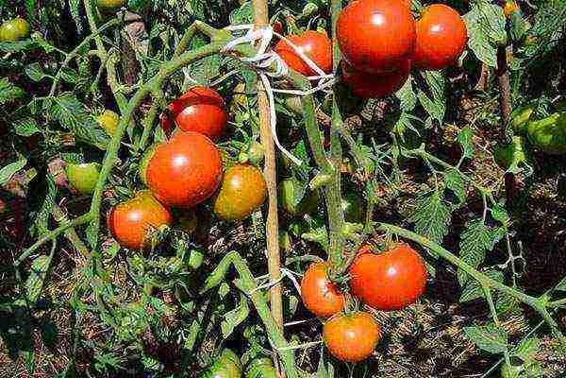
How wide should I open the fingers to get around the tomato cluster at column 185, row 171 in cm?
Maybe 15.7 centimeters.
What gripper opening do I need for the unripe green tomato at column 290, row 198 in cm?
About 4.5 centimeters across.
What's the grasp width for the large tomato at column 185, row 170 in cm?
The large tomato at column 185, row 170: about 7.0 centimeters.
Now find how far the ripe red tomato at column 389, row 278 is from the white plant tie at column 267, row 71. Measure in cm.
My estimate is 22.1 centimeters.
